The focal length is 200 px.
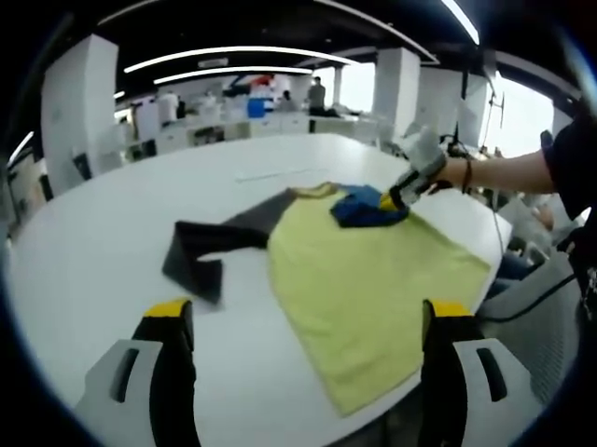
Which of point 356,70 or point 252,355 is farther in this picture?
point 356,70

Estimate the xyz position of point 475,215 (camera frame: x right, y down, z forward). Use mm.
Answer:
(521, -11, 444)

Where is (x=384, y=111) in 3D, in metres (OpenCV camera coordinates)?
(1.818, -2.485, 3.823)

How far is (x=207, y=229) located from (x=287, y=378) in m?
0.25

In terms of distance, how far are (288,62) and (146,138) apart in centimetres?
574.3

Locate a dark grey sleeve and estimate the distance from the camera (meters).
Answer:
(205,247), 0.293 meters

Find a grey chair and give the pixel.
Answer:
[541,307]

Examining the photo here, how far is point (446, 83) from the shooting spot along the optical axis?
298.9cm

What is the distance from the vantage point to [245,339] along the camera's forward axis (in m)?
0.18

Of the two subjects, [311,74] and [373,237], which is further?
[311,74]

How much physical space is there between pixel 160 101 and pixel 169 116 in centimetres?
42.7

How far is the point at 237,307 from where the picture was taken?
0.22m

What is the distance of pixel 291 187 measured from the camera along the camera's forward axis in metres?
0.49

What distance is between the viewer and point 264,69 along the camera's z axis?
508.1cm

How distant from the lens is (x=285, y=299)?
235mm

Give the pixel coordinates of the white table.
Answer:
(85, 251)

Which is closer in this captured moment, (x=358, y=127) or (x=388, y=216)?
(x=388, y=216)

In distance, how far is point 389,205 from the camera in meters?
0.38

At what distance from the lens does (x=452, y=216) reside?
1.406ft

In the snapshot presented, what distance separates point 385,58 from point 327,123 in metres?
2.49
